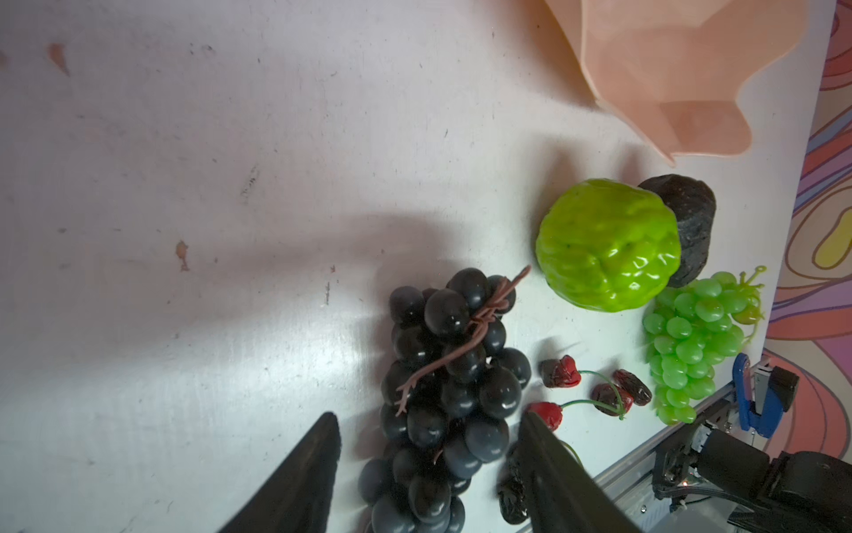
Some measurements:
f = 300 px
Is the lime-green round fruit at (608, 243) to your left, gripper-wise? Return a boolean.
Answer:
False
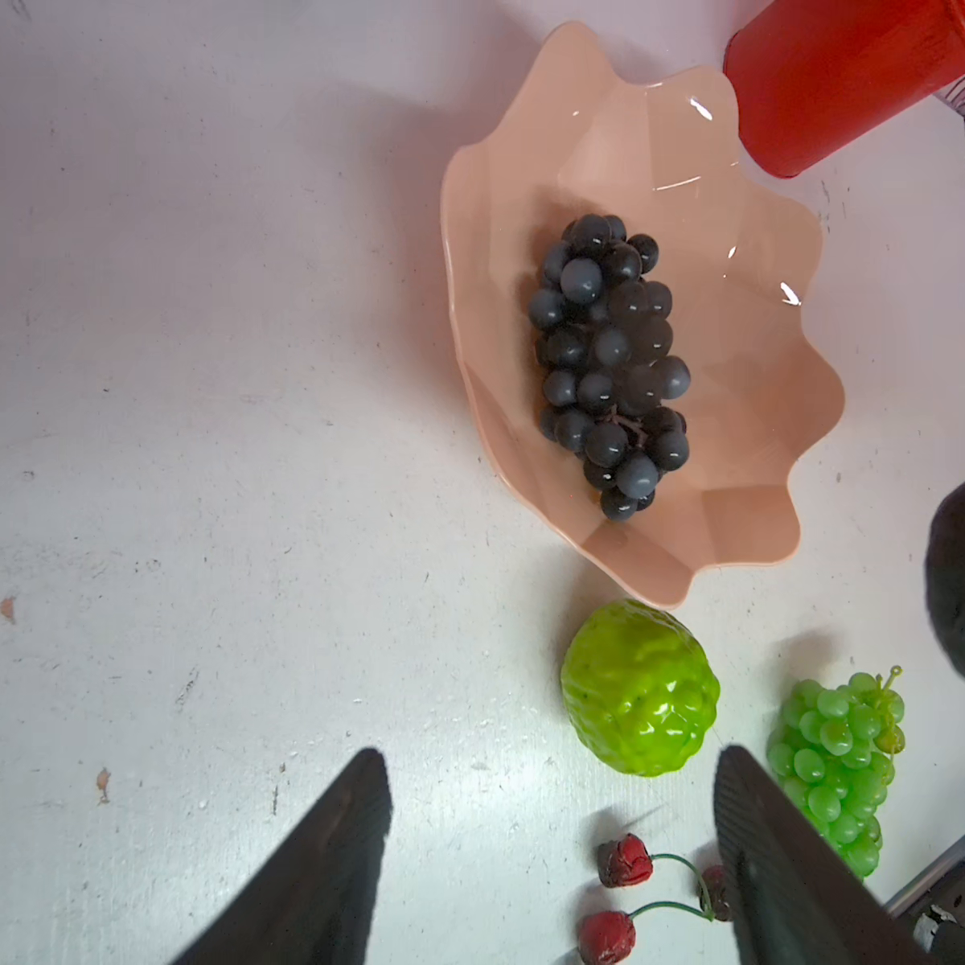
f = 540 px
Is the lime-green round fruit at (640, 685) to your left, gripper-wise? Return a boolean.
Answer:
False
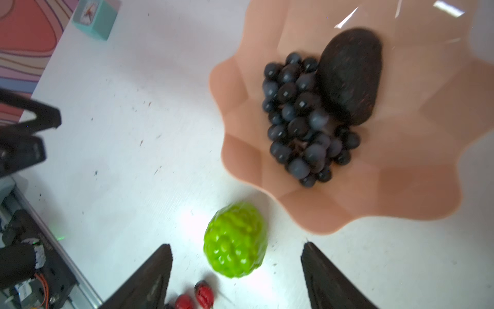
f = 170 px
Is the bowl at (433, 114) to your left, gripper-wise? Return a boolean.
Answer:
False
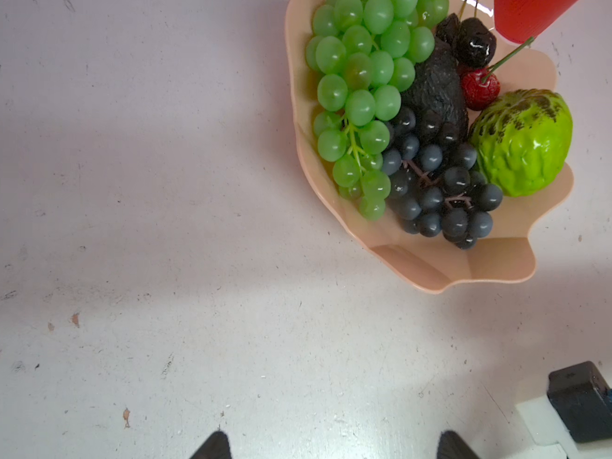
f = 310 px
Is the bowl at (428, 262) to your left, gripper-wise? Return a boolean.
Answer:
False
